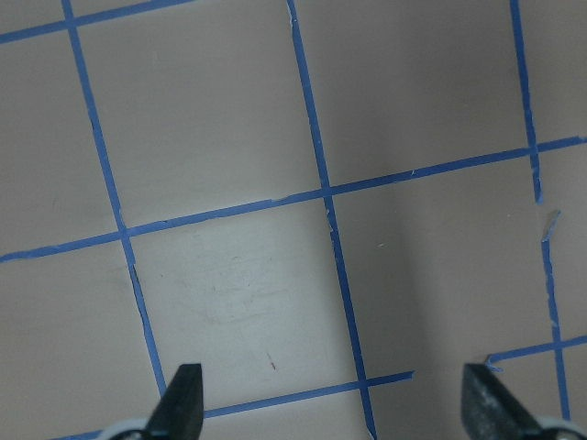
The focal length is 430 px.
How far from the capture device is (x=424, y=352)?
0.518 metres

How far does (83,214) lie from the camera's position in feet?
1.614

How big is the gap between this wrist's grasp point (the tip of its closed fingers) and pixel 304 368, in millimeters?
379

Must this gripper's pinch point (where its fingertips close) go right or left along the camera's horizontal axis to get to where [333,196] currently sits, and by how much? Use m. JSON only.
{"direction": "right", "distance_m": 0.031}

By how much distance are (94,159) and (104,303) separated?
17.1cm

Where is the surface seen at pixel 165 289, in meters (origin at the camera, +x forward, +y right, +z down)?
(0.504, -0.155, 0.080)

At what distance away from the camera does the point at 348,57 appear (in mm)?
473

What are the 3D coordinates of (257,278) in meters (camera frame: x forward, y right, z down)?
(0.504, -0.046, 0.067)

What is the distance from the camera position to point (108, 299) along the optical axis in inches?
19.90

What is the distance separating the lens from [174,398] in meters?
0.121

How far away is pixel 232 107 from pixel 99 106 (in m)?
0.149

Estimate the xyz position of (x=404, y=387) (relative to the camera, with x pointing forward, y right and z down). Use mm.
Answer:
(523, 134, 204)

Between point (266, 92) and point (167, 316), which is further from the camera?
point (167, 316)

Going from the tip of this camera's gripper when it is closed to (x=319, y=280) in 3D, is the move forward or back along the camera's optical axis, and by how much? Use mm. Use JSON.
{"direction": "forward", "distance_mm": 345}

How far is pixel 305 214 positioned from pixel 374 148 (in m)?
0.109

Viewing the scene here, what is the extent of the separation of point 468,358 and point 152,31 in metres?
0.529

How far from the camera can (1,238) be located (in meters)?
0.494

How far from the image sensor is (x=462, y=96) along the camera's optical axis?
1.572 ft

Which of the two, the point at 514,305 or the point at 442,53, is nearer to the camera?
the point at 442,53

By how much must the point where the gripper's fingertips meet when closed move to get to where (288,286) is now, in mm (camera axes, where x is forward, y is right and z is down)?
(345, -21, 20)

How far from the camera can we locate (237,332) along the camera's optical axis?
512mm

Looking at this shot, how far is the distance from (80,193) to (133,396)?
0.254 metres

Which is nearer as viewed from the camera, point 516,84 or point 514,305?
point 516,84

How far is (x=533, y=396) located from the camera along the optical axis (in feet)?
1.725

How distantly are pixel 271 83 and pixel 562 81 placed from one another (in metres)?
0.329
